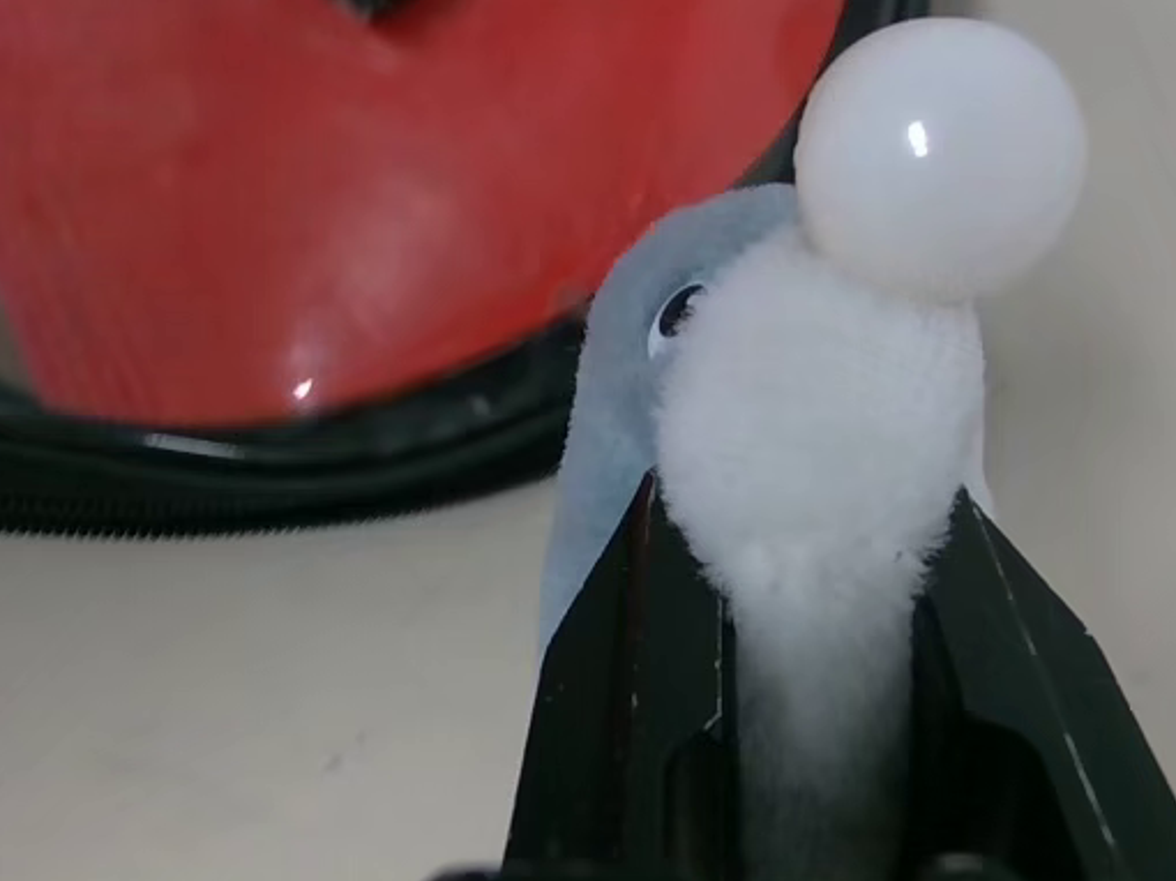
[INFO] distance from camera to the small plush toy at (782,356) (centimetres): 6.9
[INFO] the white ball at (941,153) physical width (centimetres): 2.1
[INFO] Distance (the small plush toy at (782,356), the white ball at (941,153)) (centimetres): 1.8
